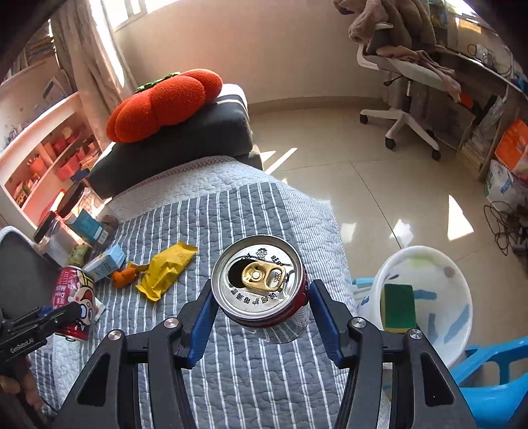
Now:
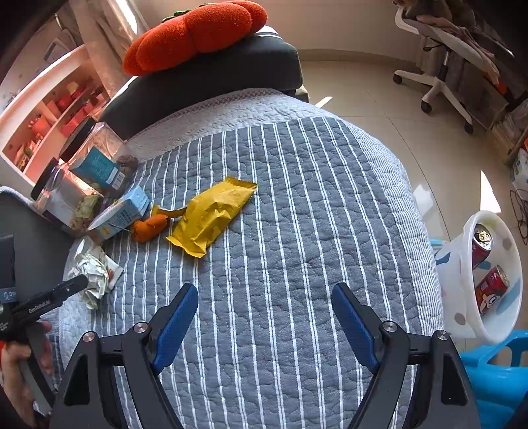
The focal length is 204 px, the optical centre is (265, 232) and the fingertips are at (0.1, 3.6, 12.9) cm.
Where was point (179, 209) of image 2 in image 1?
[145, 265]
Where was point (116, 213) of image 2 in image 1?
[101, 264]
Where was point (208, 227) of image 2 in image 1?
[162, 280]
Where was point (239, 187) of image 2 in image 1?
[185, 250]
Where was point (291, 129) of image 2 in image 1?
[230, 197]
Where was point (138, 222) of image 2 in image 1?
[116, 272]
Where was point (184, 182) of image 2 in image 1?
[150, 243]
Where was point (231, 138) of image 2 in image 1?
[184, 207]
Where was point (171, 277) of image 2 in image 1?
[138, 314]
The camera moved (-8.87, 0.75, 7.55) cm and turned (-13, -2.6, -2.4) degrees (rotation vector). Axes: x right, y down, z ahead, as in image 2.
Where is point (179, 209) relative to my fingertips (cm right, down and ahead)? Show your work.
In image 1: (145, 265)
Lens distortion: too large to triangulate
Depth: about 25.2 cm
Right of the camera: about -11.3 cm
Down from the camera: about -3.0 cm
Offset = (right, down, depth) - fingertips = (-11.3, -3.0, 25.2) - (0.1, 3.6, 12.9) = (-11.4, -6.6, 12.3) cm
Between the fingers? no
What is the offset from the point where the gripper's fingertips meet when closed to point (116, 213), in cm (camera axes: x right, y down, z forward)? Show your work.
In image 1: (101, 264)
Lens distortion: too large to triangulate
Depth: about 24.3 cm
Right of the camera: about -22.0 cm
Down from the camera: about -2.8 cm
Offset = (right, down, depth) - fingertips = (-22.0, -2.8, 24.3) - (0.1, 3.6, 12.9) = (-22.1, -6.4, 11.4) cm
Between the fingers? no
